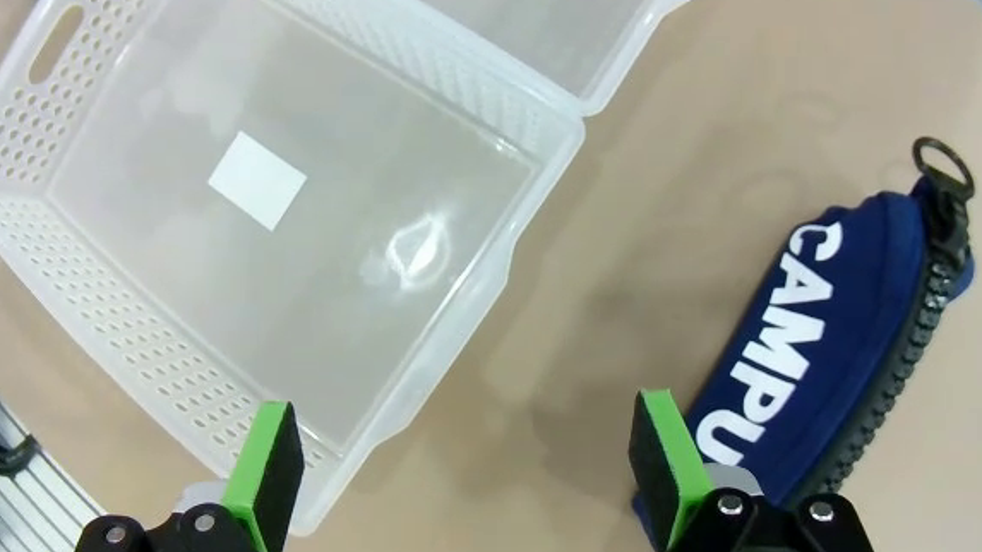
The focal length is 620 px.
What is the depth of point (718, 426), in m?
0.262
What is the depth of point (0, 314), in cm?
34.8
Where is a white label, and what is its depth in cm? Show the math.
Position in the image: (259, 182)
Edges: (239, 205), (274, 154)
Span in pixels = √((274 − 239)² + (205 − 154)²) = 62 px
Actual span ≈ 3.4 cm
Distance = focal length × actual span / span in pixels = 620 × 3.4 / 62 = 34.0 cm
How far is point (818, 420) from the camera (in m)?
0.208
